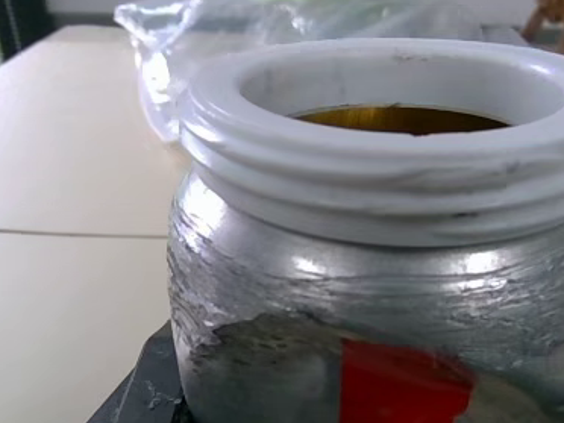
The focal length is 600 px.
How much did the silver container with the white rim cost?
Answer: I can't tell what the container cost from the photo.
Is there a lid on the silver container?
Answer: No, its top is open.
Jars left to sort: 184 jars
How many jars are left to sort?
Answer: There are 184 jars left to sort.
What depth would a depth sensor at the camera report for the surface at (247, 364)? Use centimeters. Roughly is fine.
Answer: 6 cm
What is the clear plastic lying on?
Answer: The clear plastic is lying on the pale, smooth surface behind the container.
